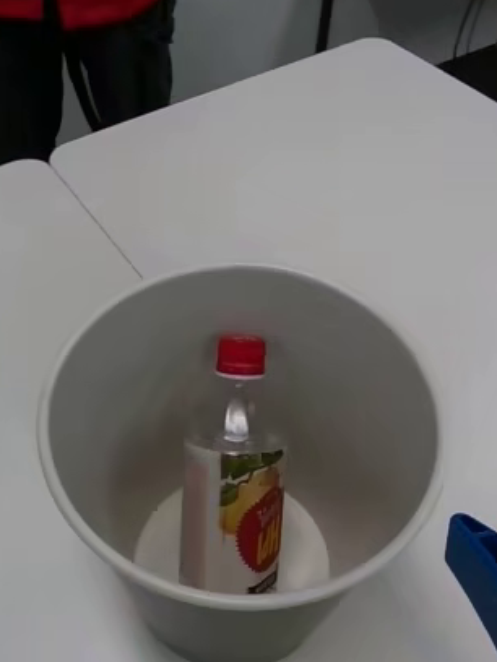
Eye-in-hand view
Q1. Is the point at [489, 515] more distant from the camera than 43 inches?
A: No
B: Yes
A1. A: No

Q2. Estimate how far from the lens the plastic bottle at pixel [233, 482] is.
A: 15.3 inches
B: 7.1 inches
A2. A: 15.3 inches

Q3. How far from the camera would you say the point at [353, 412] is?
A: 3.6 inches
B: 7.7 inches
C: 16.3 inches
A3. C: 16.3 inches

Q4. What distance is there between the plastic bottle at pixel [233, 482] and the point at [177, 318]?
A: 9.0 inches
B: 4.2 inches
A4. B: 4.2 inches

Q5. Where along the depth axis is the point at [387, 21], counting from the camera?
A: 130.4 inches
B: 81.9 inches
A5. B: 81.9 inches

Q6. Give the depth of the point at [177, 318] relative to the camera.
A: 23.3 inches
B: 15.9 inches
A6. B: 15.9 inches

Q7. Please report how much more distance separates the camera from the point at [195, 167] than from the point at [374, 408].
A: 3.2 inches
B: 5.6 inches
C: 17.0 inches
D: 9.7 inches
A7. C: 17.0 inches

